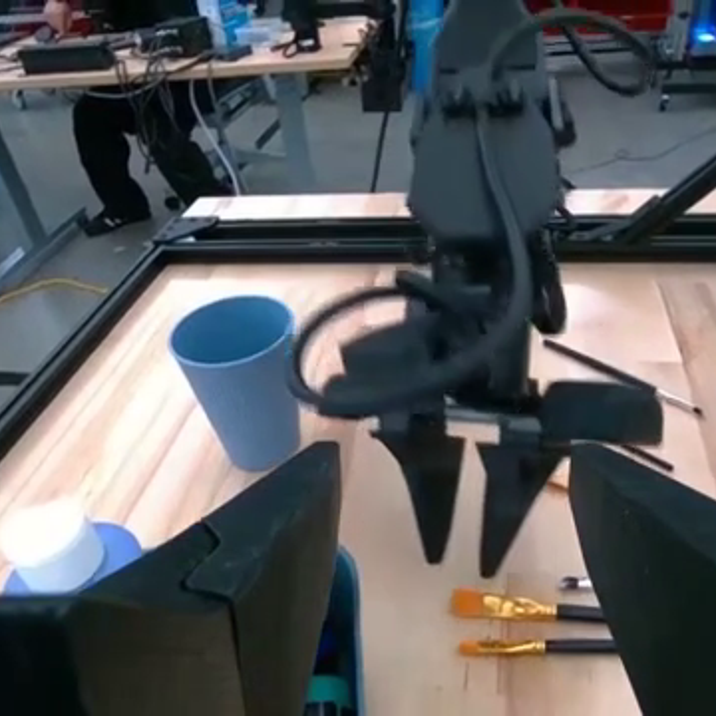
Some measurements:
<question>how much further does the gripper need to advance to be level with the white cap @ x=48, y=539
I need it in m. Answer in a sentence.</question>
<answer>In the pointing direction, the distance still to close between the jaws and the white cap @ x=48, y=539 is 0.087 m.</answer>
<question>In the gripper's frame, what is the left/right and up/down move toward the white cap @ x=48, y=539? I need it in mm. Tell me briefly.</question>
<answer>Go 131 mm to the left and 75 mm down.</answer>
